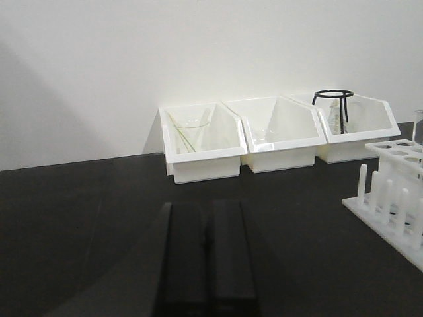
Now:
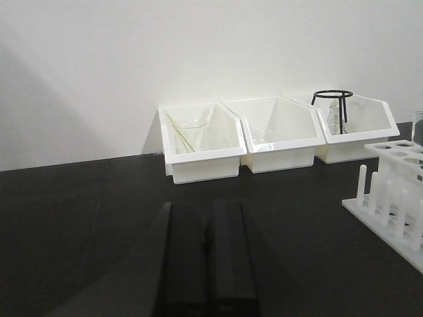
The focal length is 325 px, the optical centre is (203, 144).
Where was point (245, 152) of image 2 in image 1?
[246, 152]
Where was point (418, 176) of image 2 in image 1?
[418, 175]
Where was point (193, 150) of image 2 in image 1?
[194, 150]
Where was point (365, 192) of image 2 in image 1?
[366, 191]
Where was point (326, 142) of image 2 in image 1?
[327, 142]
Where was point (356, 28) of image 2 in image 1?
[357, 27]
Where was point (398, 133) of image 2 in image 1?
[399, 133]
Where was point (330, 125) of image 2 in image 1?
[331, 125]
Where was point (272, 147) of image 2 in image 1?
[273, 147]
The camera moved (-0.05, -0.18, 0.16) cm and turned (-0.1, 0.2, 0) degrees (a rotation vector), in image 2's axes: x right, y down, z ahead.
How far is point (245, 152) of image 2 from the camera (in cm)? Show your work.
Match in image 1: (246, 152)
Lens distortion: small
Corrected for the turn = (246, 152) rotated by (0.1, -0.2, 0) degrees = (245, 151)
Parallax in y = 151 - 152 = -1 px, too small to triangulate
Estimated depth ≈ 60.8 cm
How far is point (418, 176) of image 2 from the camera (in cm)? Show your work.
Match in image 1: (418, 175)
Lens distortion: small
Corrected for the turn = (418, 175) rotated by (0.1, -0.2, 0) degrees = (416, 174)
Parallax in x = 416 - 418 = -2 px, too small to triangulate
Estimated depth ≈ 40.8 cm
